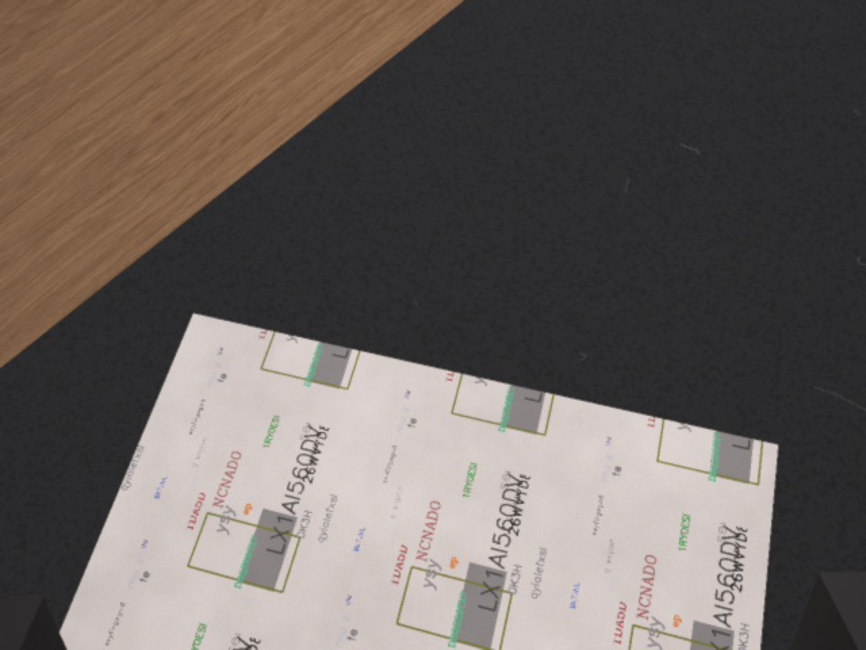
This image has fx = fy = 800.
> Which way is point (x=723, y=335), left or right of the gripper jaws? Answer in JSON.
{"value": "right"}
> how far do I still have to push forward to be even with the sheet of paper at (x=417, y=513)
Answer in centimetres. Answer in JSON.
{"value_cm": 19.6}
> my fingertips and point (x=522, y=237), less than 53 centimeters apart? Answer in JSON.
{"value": true}
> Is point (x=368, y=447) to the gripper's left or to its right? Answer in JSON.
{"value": "left"}
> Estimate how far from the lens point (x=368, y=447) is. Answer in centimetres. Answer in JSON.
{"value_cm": 38.5}
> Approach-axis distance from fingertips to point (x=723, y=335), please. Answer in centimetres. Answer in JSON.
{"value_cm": 26.3}
